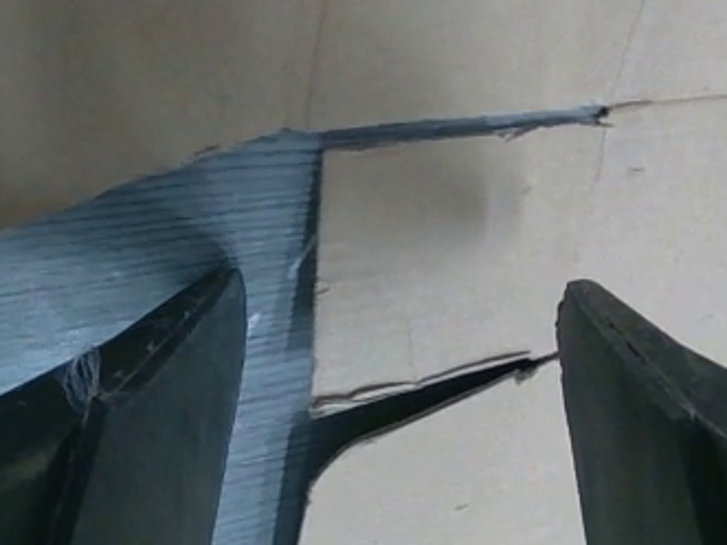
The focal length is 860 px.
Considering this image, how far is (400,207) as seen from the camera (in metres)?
0.15

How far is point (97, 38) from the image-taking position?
0.359 feet

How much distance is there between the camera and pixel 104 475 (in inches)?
3.36

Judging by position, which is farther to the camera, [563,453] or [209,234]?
[563,453]

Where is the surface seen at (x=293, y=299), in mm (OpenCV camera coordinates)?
(-13, 5, 159)

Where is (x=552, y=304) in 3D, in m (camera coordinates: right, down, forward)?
(0.042, 0.007, 0.190)

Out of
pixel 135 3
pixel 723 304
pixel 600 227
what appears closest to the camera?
pixel 135 3

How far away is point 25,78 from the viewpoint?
10.9 cm

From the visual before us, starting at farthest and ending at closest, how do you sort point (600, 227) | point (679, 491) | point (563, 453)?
point (563, 453), point (600, 227), point (679, 491)

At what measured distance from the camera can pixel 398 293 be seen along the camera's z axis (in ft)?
0.55

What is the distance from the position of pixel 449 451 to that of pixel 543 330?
1.62 inches

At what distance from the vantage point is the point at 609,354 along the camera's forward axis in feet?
0.36

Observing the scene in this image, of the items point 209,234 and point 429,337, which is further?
point 429,337

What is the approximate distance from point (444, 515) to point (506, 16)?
146 mm

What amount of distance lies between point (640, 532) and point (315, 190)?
0.242 feet

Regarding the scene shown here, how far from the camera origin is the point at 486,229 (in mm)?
166

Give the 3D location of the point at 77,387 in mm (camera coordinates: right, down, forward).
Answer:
(-31, 12, 96)

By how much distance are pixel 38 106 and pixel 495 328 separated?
0.361 feet

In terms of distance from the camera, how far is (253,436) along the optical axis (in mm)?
182

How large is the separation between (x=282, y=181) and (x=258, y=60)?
2.4cm

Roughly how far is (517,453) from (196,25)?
15.5cm

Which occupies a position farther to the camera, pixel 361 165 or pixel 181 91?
pixel 361 165

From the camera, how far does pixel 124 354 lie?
10.6 centimetres
